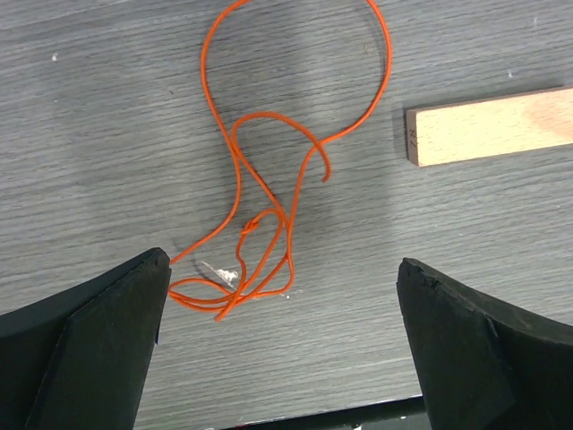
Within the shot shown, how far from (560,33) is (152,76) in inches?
7.20

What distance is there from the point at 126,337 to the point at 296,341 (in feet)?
0.406

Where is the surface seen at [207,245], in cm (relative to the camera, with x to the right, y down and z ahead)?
(-4.0, 1.5, 19.7)

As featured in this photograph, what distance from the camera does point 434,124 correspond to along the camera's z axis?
166mm

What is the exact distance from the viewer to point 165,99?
175mm

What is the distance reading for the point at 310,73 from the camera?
17.3 centimetres

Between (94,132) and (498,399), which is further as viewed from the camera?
(94,132)

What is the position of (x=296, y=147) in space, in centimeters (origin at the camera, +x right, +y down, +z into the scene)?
(0.5, -3.2, 18.3)

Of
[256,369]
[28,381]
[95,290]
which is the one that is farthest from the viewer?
[256,369]

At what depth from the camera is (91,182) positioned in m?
0.186

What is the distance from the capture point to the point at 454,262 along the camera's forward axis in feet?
0.664

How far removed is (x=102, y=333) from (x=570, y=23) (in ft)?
0.715

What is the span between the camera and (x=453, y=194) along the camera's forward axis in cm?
19.1

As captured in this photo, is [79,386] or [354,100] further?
[354,100]

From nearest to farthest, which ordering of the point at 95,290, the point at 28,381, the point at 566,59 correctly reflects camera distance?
1. the point at 28,381
2. the point at 95,290
3. the point at 566,59

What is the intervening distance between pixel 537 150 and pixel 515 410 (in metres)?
0.155

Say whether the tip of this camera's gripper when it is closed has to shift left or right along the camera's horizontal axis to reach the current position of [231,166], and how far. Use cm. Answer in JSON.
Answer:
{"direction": "left", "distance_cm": 2.4}

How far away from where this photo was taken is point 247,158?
18.4cm

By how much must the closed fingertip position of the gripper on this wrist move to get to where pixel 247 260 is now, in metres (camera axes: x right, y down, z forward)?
(-0.018, 0.005, 0.051)

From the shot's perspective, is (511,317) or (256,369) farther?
(256,369)

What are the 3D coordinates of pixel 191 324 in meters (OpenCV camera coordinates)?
(-0.052, 0.060, 0.211)

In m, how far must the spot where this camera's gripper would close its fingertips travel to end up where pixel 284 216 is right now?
0.047

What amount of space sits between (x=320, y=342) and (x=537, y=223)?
13.1 centimetres

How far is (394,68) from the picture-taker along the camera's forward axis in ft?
0.566

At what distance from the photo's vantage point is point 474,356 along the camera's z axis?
8.6 cm

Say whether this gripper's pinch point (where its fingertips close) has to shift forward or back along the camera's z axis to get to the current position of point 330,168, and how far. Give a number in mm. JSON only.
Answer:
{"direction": "forward", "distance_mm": 37}

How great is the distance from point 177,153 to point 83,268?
8.0 centimetres
